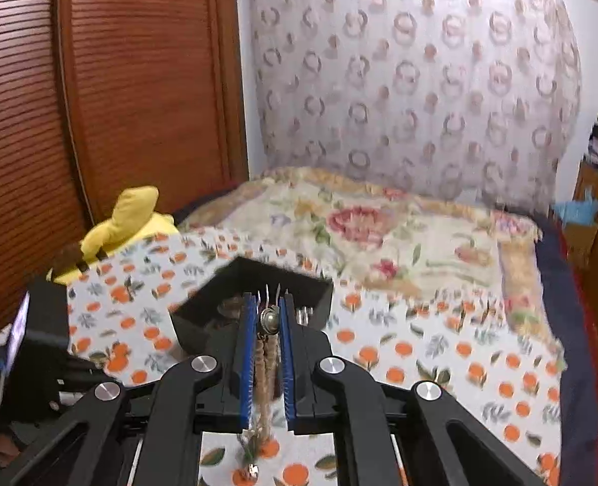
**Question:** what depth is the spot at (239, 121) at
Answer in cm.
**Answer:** 211.8cm.

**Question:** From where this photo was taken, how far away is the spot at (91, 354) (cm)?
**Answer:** 29.7cm.

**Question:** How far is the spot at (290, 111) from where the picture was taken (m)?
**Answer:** 2.138m.

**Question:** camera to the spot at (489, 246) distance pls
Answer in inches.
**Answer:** 39.7in.

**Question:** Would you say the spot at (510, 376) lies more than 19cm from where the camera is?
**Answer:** Yes.

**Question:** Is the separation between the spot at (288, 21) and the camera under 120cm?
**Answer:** No.

